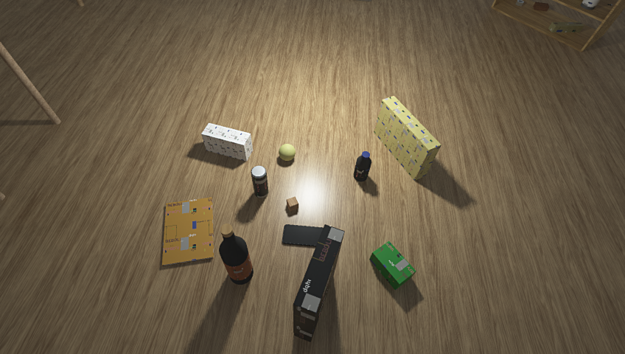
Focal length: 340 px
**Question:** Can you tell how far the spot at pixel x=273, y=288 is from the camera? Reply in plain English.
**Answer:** Roughly 3.5 feet.

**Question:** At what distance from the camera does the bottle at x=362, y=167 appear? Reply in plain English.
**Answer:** It's 4.1 feet away.

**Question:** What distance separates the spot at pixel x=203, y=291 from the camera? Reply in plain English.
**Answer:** Depth: 3.5 feet.

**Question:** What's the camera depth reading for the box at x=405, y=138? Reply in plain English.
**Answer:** Roughly 4.2 feet from the viewpoint.

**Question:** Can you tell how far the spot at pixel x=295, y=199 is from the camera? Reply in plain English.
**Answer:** 4.0 feet or so.

